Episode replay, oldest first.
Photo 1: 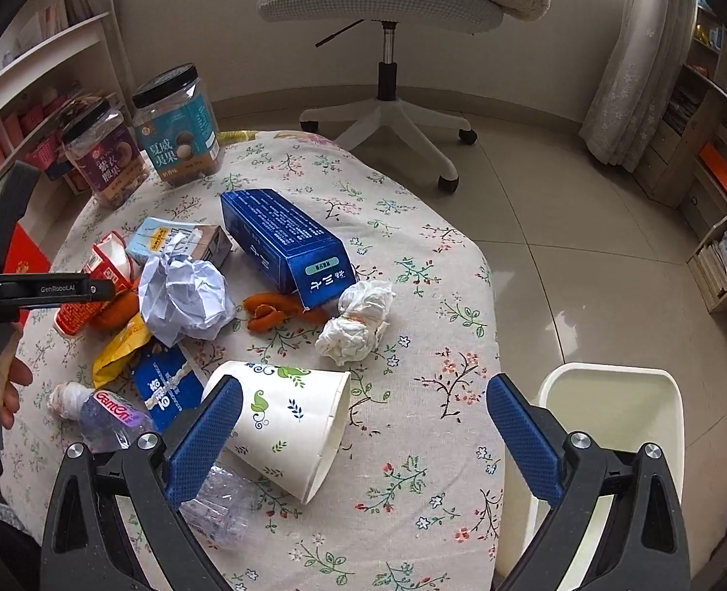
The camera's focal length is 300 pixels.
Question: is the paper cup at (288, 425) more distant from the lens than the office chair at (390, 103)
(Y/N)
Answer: N

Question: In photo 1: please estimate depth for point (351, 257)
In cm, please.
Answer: 27.7

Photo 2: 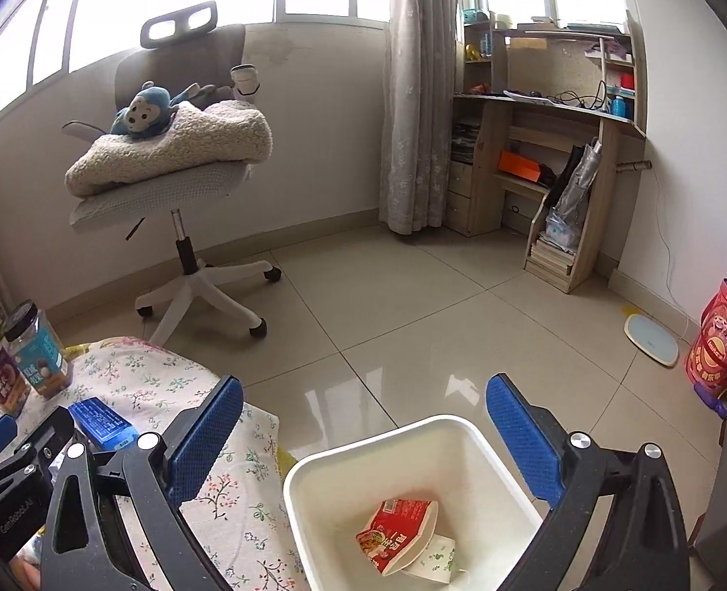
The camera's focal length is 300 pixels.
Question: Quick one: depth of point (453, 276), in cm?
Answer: 112.6

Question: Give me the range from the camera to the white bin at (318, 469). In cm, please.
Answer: 28.6

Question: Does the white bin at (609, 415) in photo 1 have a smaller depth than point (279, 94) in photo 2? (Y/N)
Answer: Y

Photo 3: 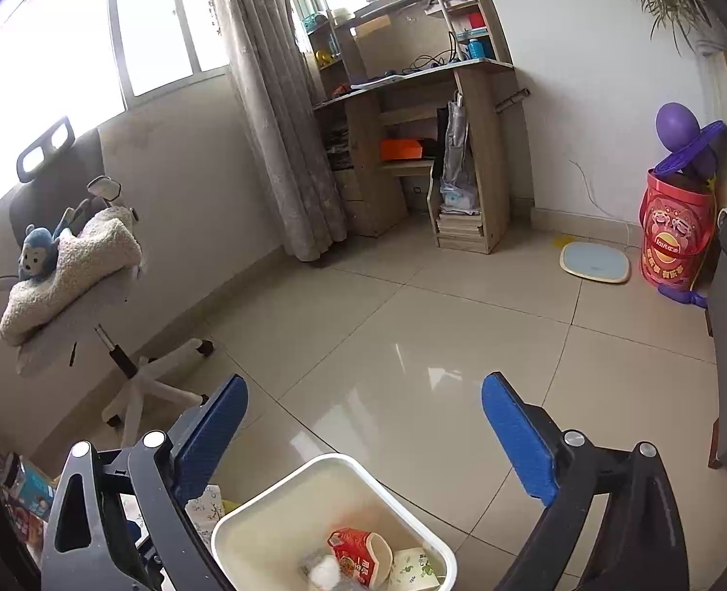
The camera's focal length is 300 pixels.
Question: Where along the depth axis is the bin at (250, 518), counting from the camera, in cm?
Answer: 27.4

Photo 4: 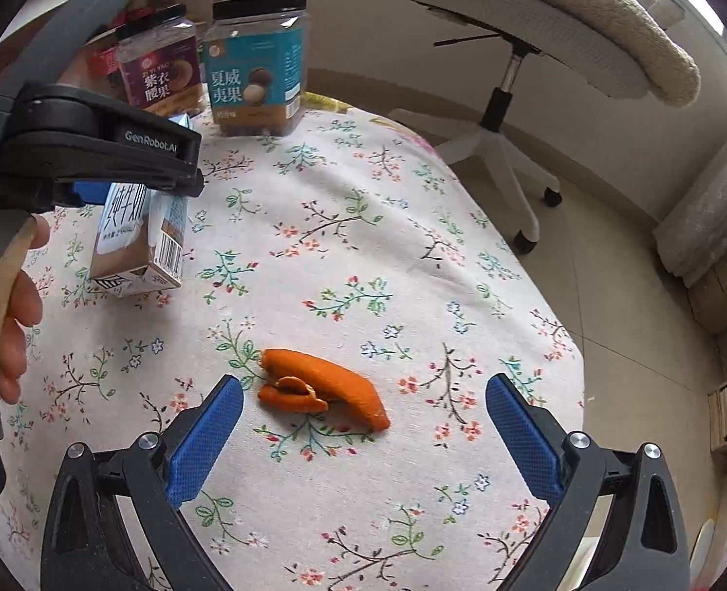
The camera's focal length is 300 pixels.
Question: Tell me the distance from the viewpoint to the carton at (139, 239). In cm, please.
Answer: 11.5

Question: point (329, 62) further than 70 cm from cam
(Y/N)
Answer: Y

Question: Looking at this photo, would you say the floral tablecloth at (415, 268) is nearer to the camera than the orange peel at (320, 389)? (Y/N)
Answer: N

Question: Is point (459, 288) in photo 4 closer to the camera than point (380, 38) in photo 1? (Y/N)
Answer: Y

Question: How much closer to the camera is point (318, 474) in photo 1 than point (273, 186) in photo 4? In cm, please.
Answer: 5.2

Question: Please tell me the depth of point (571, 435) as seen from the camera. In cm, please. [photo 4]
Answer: 6.4

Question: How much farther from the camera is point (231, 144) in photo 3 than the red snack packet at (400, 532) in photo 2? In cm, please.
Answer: 86.2

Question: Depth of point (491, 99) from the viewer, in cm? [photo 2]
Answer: 102.6

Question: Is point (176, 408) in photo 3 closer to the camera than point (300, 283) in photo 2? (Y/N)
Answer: Y

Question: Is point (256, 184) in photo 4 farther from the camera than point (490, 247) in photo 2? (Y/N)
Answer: N

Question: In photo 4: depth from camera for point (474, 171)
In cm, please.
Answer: 75.8

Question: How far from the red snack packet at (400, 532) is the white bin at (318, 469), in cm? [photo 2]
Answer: 20.7

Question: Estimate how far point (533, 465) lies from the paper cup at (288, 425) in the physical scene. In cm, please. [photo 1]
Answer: 12.3

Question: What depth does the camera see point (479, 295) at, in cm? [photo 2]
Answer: 101.1

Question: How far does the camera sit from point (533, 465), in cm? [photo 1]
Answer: 6.7

